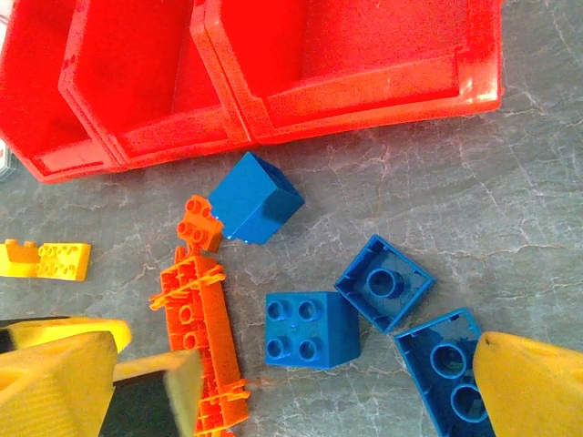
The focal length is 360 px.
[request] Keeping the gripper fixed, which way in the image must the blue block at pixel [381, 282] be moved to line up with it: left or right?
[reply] left
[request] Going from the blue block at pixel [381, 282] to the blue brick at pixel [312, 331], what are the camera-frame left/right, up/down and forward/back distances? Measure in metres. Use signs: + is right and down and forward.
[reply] [-0.033, 0.018, -0.014]
